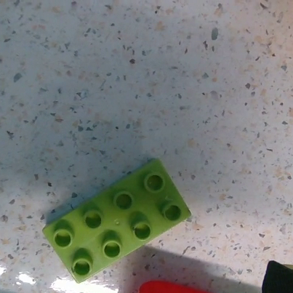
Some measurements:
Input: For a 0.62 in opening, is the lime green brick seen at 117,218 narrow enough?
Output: no
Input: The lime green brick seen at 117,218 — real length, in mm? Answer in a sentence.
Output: The longest measurement of the lime green brick seen at 117,218 is around 63 mm.
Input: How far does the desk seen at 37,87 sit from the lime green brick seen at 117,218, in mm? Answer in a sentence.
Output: Going straight from the lime green brick seen at 117,218 to the desk seen at 37,87 covers 72 mm.
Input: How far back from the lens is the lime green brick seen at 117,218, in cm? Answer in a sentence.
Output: Along the camera's viewing axis, the lime green brick seen at 117,218 is 13.1 cm out.
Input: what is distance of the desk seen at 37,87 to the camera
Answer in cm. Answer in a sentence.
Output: In camera coordinates, the desk seen at 37,87 has a depth of 13.2 cm.
